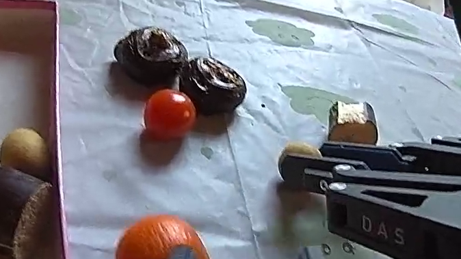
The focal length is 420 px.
Operator: If the small yellow fruit located at (25, 150) slid into the orange located at (143, 249), which way would the orange located at (143, 249) get knocked from the camera's view, right or left?
Robot: Right
Operator: After spinning the image a half circle, would the small yellow fruit located at (25, 150) lie left or right of centre?
Robot: Right
Operator: If you ran a tape measure from the lens to each object, which of the red tomato located at (170, 110) or the orange located at (143, 249) would give the smaller reading?
Robot: The orange
Operator: Which has less clearance from the photo's top edge, the small yellow fruit located at (25, 150) or the orange located at (143, 249)?
Robot: The small yellow fruit
Operator: Cropping away the lower part of the picture bit by bit, which of the orange located at (143, 249) or the small yellow fruit located at (25, 150) is the last to remain?
Robot: The small yellow fruit
